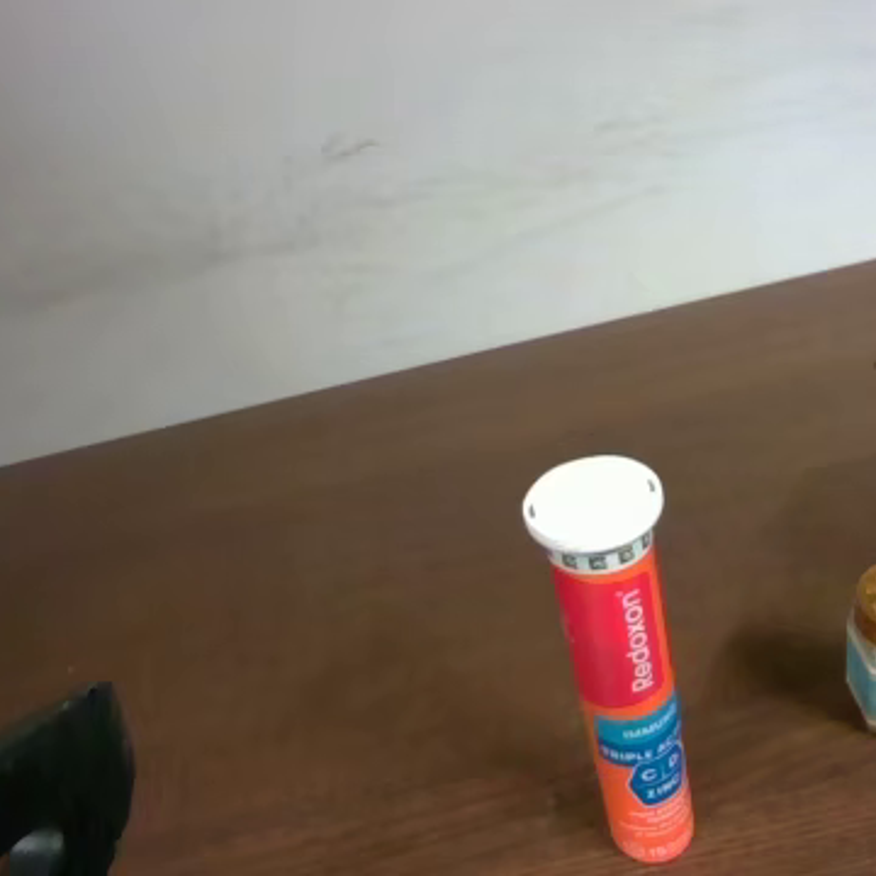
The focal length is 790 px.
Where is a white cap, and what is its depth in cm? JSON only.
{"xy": [594, 502], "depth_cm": 18.2}
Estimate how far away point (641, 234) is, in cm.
59.5
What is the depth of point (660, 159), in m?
0.57
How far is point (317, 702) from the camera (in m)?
0.34
